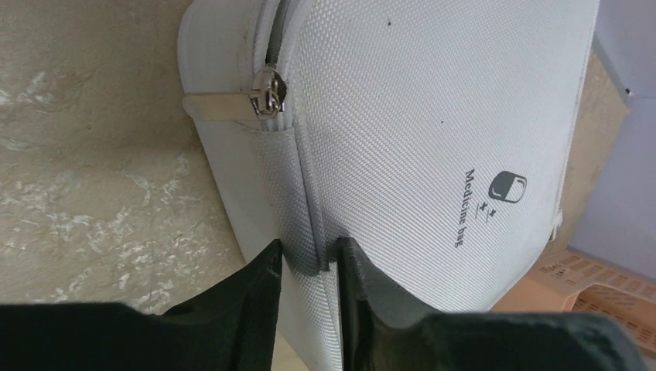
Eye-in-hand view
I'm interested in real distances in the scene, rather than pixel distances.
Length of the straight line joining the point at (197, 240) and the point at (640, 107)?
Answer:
About 93.7 cm, straight-line.
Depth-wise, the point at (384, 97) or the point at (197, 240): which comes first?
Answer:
The point at (384, 97), I think.
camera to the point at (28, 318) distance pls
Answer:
About 3.4 cm.
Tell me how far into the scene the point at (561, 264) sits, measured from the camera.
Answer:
I'd say 62.9 cm.
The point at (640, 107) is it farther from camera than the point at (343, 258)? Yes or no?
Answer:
yes
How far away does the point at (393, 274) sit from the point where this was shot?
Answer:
Estimated at 16.2 cm.
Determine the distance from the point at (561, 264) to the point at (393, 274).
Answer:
Estimated: 62.8 cm.
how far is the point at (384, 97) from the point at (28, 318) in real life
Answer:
roughly 11.5 cm
